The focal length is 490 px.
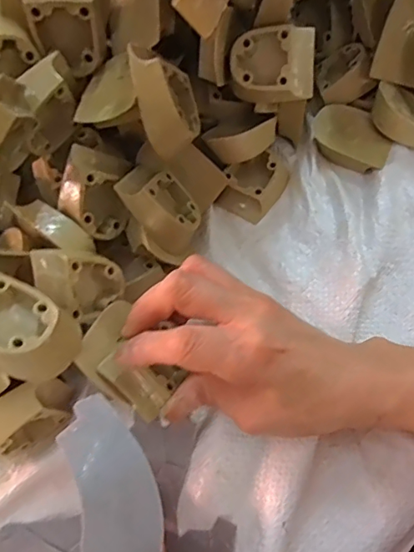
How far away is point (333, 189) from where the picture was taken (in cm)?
35.5

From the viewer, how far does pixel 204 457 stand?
270mm

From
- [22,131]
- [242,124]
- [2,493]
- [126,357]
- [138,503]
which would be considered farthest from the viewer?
[242,124]

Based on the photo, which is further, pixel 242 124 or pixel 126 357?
pixel 242 124

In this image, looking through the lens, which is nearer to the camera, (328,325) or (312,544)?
(312,544)

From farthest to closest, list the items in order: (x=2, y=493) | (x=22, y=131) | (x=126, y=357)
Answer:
(x=22, y=131), (x=2, y=493), (x=126, y=357)

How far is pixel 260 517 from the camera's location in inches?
9.88

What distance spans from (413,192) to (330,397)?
182 mm

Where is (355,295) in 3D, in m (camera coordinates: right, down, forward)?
(0.094, 0.012, 0.304)

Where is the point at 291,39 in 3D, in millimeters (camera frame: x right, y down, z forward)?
(53, -142, 319)

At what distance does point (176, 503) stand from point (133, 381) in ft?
0.248

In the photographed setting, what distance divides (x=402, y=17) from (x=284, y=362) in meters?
0.252

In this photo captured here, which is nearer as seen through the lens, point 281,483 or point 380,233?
point 281,483

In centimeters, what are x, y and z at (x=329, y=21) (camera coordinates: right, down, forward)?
(9.1, -18.3, 38.2)

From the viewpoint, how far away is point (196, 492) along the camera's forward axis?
0.864 feet

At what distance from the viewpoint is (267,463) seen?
0.265 meters

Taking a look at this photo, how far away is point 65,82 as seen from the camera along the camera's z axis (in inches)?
12.05

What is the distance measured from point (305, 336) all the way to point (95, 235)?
0.487 ft

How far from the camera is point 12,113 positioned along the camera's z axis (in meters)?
0.265

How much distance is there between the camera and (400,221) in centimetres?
33.1

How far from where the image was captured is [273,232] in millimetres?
348

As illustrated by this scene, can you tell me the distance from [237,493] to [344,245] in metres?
0.171

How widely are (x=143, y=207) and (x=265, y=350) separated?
0.433 feet
